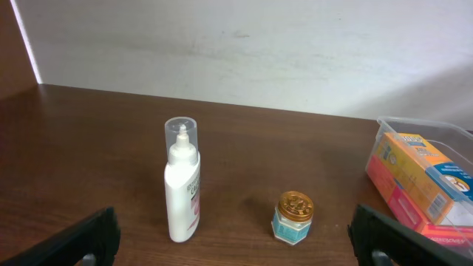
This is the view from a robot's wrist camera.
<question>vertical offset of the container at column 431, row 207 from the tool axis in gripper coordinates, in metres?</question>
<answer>Move 0.131 metres down.</answer>
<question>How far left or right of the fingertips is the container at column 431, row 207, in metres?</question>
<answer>It comes to 0.232 metres right.</answer>
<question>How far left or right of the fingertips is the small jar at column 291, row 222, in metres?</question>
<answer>It comes to 0.061 metres right.</answer>
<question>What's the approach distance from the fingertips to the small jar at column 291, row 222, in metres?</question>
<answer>It's 0.125 metres.</answer>
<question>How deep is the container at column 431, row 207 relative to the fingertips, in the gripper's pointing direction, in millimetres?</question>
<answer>Around 145 millimetres to go.</answer>
